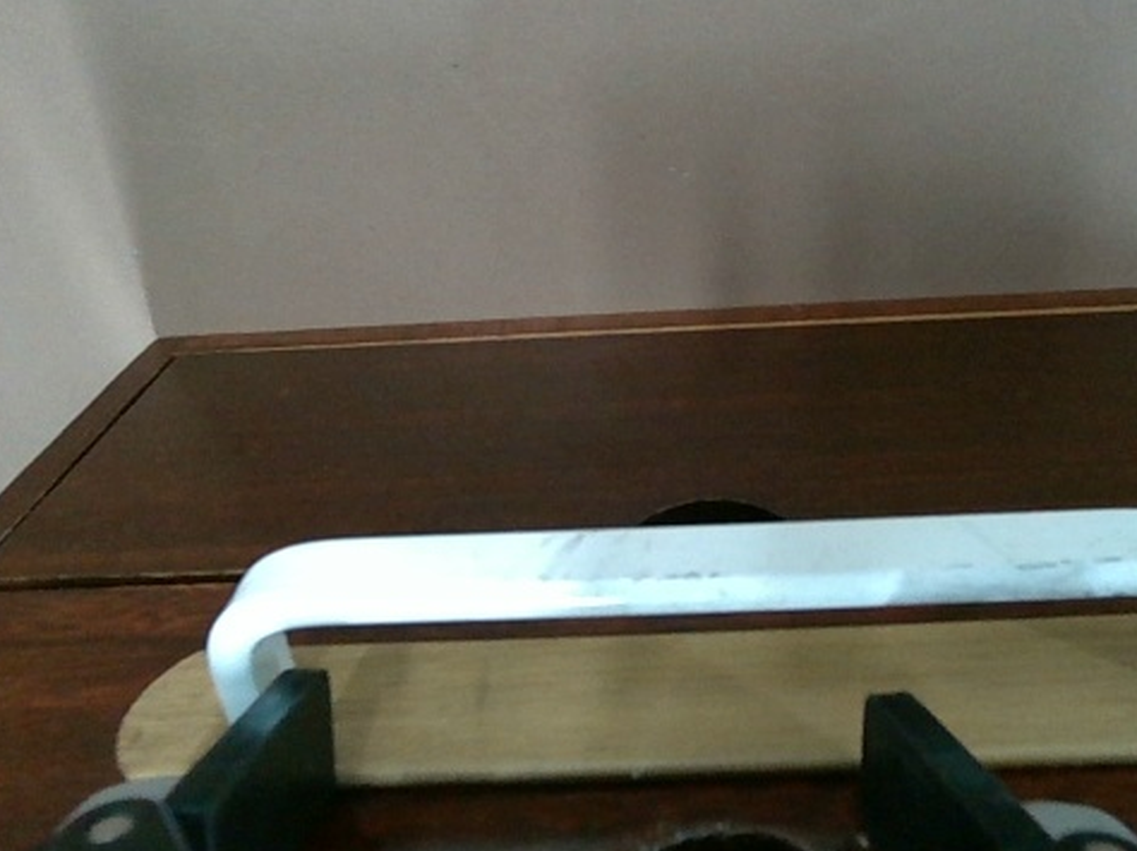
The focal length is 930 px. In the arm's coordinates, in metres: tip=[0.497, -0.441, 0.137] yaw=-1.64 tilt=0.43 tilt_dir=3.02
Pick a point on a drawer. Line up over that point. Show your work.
Drawer: pixel (732, 689)
Where the gripper would land: (606, 723)
Error right in the picture ≈ 0.022 m
Error up in the picture ≈ 0.009 m
Picture right, in the arm's axes = (cos(yaw), sin(yaw)) = (cos(-1.64), sin(-1.64)) = (-0.069, -0.998)
Picture up, in the arm's axes = (-sin(yaw), cos(yaw)) = (0.998, -0.069)
Move = error right × picture right + error up × picture up = 0.022 × (-0.069, -0.998) + 0.009 × (0.998, -0.069) = (0.007, -0.023) m
Target = tip + move = (0.497, -0.441) + (0.007, -0.023) = (0.504, -0.464) m
Distance to move = √(0.007² + (-0.023)²) = 0.024 m
Lined up already (within 0.02 m)? 0.024 ≥ 0.02, so no
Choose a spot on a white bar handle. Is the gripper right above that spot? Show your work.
White bar handle: pixel (742, 578)
Where the gripper would land: (606, 723)
Error right in the picture ≈ 0.022 m
Error up in the picture ≈ 0.042 m
Picture right, in the arm's axes = (cos(yaw), sin(yaw)) = (cos(-1.64), sin(-1.64)) = (-0.069, -0.998)
Picture up, in the arm's axes = (-sin(yaw), cos(yaw)) = (0.998, -0.069)
Move = error right × picture right + error up × picture up = 0.022 × (-0.069, -0.998) + 0.042 × (0.998, -0.069) = (0.040, -0.025) m
Target = tip + move = (0.497, -0.441) + (0.040, -0.025) = (0.537, -0.466) m
Distance to move = √(0.040² + (-0.025)²) = 0.047 m
Lined up (within 0.02 m)? 0.047 ≥ 0.02, so no
